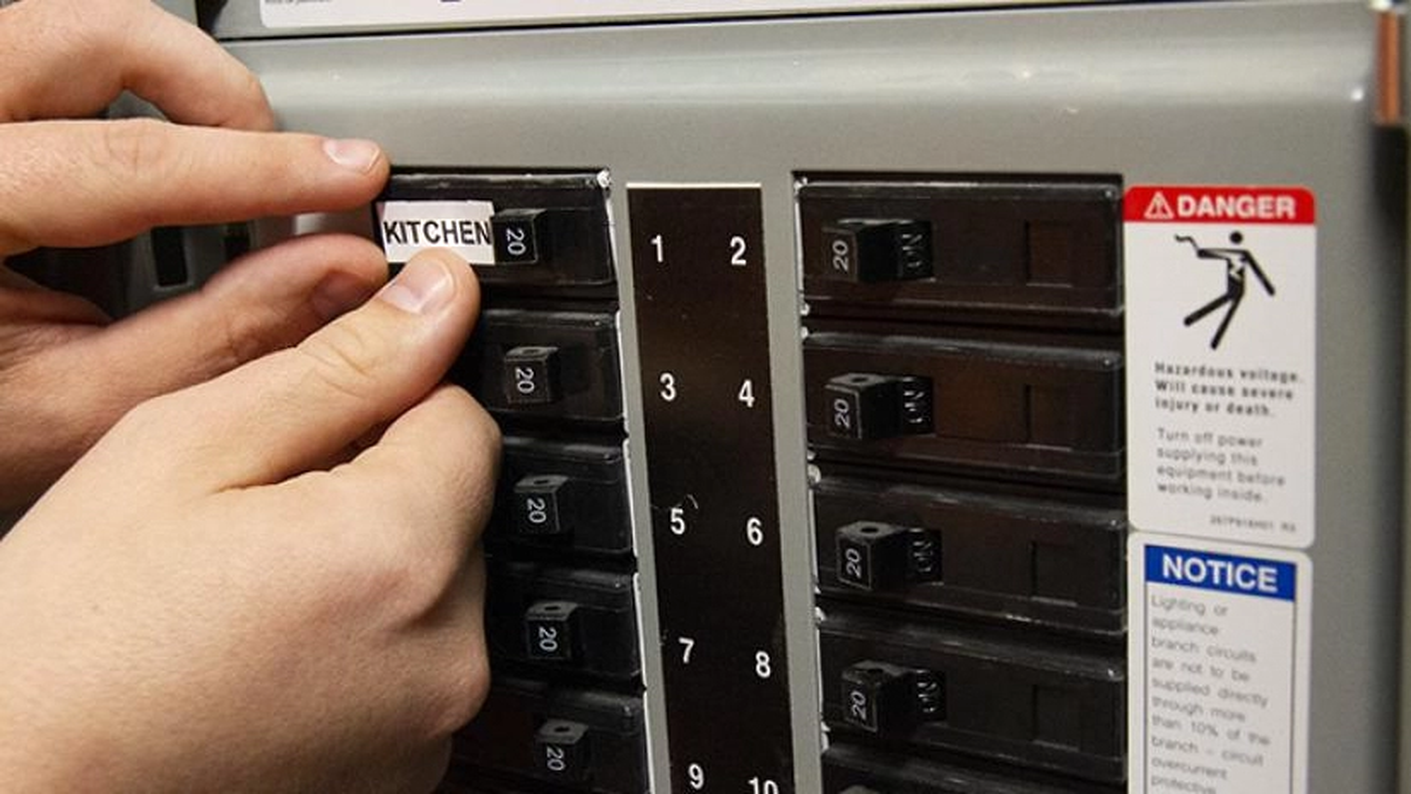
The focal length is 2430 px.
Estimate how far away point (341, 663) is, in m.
0.457
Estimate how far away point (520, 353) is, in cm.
48.1
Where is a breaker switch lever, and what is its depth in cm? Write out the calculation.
Location: (879, 406)
Edge pixels: (828, 406), (931, 406)
Size in pixels = 931 − 828 = 103 px
Real size ≈ 1.9 cm
Depth = focal length × real size ÷ size in pixels = 2430 × 1.9 ÷ 103 = 44.8 cm
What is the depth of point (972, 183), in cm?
42.4
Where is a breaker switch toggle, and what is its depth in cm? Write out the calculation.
Location: (886, 556)
Edge pixels: (838, 555), (939, 558)
Size in pixels = √((939 − 838)² + (558 − 555)²) = 101 px
Real size ≈ 1.8 cm
Depth = focal length × real size ÷ size in pixels = 2430 × 1.8 ÷ 101 = 43.3 cm
